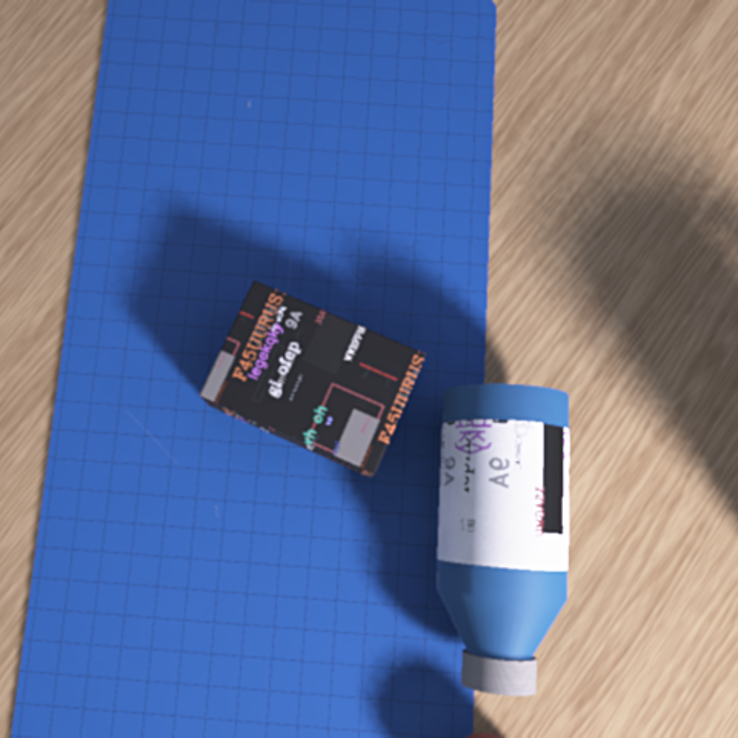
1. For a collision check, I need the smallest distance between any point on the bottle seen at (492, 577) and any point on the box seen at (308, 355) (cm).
1.4cm
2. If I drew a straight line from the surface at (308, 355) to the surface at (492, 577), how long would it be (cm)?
11.8cm
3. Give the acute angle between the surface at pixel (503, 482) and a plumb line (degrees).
77 degrees
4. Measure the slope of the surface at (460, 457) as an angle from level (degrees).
55 degrees
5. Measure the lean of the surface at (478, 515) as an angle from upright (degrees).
56 degrees
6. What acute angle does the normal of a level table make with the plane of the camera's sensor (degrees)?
79 degrees
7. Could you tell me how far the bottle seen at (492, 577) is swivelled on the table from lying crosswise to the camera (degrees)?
87 degrees
